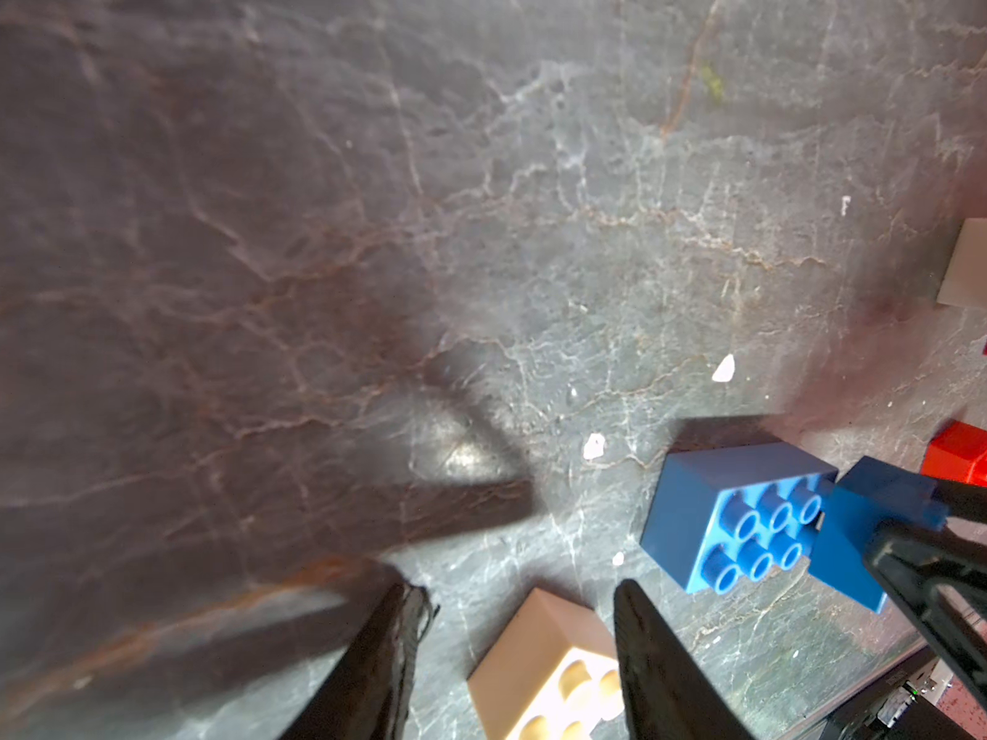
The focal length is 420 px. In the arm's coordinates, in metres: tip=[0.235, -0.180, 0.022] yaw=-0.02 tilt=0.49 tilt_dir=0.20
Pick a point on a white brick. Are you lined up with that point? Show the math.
White brick: at (543, 665)
Where the gripper would land: (492, 563)
Error right in the image ≈ 0.006 m
Error up in the image ≈ -0.020 m
Image right, in the arm's axes = (cos(yaw), sin(yaw)) = (cos(-0.02), sin(-0.02)) = (1.000, -0.020)
Image up, in the arm's axes = (-sin(yaw), cos(yaw)) = (0.020, 1.000)
Move = error right · image right + error up · image up = 0.006 · (1.000, -0.020) + (-0.020) · (0.020, 1.000) = (0.006, -0.020) m
Target = tip + move = (0.235, -0.180) + (0.006, -0.020) = (0.241, -0.200) m
Distance to move = √(0.006² + (-0.020)²) = 0.021 m
Lined up (within 0.02 m)? 0.021 ≥ 0.02, so no
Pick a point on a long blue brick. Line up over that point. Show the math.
Long blue brick: at (714, 512)
Where the gripper would land: (492, 563)
Error right in the image ≈ 0.057 m
Error up in the image ≈ 0.008 m
Image right, in the arm's axes = (cos(yaw), sin(yaw)) = (cos(-0.02), sin(-0.02)) = (1.000, -0.020)
Image up, in the arm's axes = (-sin(yaw), cos(yaw)) = (0.020, 1.000)
Move = error right · image right + error up · image up = 0.057 · (1.000, -0.020) + 0.008 · (0.020, 1.000) = (0.057, 0.007) m
Target = tip + move = (0.235, -0.180) + (0.057, 0.007) = (0.292, -0.173) m
Distance to move = √(0.057² + 0.007²) = 0.057 m
Lined up to begin with (within 0.02 m)? 0.057 ≥ 0.02, so no
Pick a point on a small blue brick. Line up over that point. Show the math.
Small blue brick: at (855, 538)
Where the gripper would land: (492, 563)
Error right in the image ≈ 0.104 m
Error up in the image ≈ -0.009 m (measured parallel to the ground, though from here the point appears above the landing spot)
Image right, in the arm's axes = (cos(yaw), sin(yaw)) = (cos(-0.02), sin(-0.02)) = (1.000, -0.020)
Image up, in the arm's axes = (-sin(yaw), cos(yaw)) = (0.020, 1.000)
Move = error right · image right + error up · image up = 0.104 · (1.000, -0.020) + (-0.009) · (0.020, 1.000) = (0.104, -0.011) m
Target = tip + move = (0.235, -0.180) + (0.104, -0.011) = (0.339, -0.191) m
Distance to move = √(0.104² + (-0.011)²) = 0.105 m
Lined up to begin with (within 0.02 m)? 0.105 ≥ 0.02, so no
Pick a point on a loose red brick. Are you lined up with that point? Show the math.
Loose red brick: at (961, 452)
Where the gripper would land: (492, 563)
Error right in the image ≈ 0.268 m
Error up in the image ≈ -0.039 m (measured parallel to the ground, though from here the point appears above the landing spot)
Image right, in the arm's axes = (cos(yaw), sin(yaw)) = (cos(-0.02), sin(-0.02)) = (1.000, -0.020)
Image up, in the arm's axes = (-sin(yaw), cos(yaw)) = (0.020, 1.000)
Move = error right · image right + error up · image up = 0.268 · (1.000, -0.020) + (-0.039) · (0.020, 1.000) = (0.267, -0.044) m
Target = tip + move = (0.235, -0.180) + (0.267, -0.044) = (0.502, -0.224) m
Distance to move = √(0.267² + (-0.044)²) = 0.271 m
Lined up (within 0.02 m)? 0.271 ≥ 0.02, so no
